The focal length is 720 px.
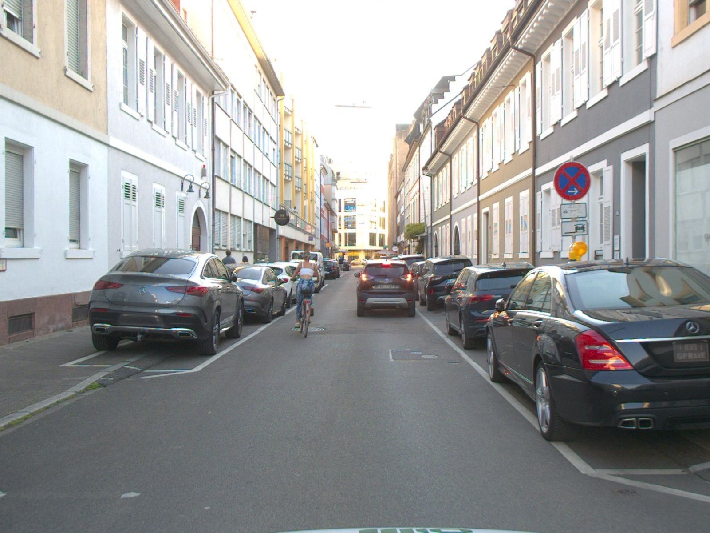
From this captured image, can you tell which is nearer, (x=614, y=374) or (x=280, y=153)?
(x=614, y=374)

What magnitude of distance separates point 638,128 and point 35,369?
11668 millimetres

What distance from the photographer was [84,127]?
15448 mm

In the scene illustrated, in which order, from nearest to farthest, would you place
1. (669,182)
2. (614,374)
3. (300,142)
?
(614,374) → (669,182) → (300,142)

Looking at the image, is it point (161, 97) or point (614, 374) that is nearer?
point (614, 374)

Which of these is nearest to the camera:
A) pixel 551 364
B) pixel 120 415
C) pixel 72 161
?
pixel 551 364

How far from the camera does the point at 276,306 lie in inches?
771

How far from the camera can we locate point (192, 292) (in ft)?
37.9

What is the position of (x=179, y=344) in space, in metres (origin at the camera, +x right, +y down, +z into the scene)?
(-3.01, 1.28, 12.38)

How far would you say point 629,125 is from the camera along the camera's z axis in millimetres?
14529

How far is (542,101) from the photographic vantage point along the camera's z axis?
2191 cm

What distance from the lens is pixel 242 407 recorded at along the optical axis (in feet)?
25.9

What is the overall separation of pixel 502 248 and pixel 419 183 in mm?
40772

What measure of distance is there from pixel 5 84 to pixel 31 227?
8.17ft

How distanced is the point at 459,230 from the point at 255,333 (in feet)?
87.0

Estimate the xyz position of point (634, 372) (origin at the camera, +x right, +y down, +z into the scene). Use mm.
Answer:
(2079, 752, 5274)

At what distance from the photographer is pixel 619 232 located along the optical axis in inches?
609

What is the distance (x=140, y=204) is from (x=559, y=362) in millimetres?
15594

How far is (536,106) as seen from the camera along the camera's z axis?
22.6m

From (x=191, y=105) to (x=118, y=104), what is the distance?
7.41 m

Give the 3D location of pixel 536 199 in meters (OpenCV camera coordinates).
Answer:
(5.79, -2.03, 22.67)

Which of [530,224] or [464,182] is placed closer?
[530,224]

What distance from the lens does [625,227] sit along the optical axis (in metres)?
15.1
